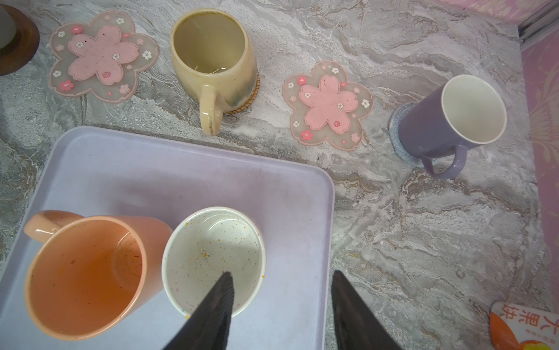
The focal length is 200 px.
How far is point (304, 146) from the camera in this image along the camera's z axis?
0.308 m

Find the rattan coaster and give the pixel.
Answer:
(252, 94)

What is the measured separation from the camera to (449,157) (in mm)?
330

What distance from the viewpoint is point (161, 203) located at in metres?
0.266

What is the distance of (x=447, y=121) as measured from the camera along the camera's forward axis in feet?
0.769

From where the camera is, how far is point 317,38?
0.354 m

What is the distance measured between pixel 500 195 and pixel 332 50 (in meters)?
0.363

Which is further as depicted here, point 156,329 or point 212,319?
point 156,329

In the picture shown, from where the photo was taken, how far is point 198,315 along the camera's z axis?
0.228ft

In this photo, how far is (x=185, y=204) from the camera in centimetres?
26.9

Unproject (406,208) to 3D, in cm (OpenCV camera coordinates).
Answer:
(19.6, 5.3, 30.3)

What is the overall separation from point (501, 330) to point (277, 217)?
1.095 ft

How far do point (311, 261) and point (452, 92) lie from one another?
288mm

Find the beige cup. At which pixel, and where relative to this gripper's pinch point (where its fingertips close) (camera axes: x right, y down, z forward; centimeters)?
[212,57], offset (-9.3, -19.6, 17.3)

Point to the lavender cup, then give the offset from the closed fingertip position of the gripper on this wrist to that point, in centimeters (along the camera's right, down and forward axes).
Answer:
(447, 121), offset (20.0, -10.6, 13.8)

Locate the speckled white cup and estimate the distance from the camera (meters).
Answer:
(212,254), 0.252 meters

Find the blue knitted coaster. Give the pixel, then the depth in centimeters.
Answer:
(396, 144), 32.0 centimeters

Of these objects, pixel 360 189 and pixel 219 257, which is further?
pixel 360 189

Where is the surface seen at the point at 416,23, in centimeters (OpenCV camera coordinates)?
(27.0, -27.3, 38.7)

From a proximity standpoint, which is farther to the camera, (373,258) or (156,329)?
(373,258)

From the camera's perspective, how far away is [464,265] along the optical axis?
29.3 cm

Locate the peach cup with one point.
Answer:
(87, 273)

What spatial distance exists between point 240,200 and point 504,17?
0.679 meters
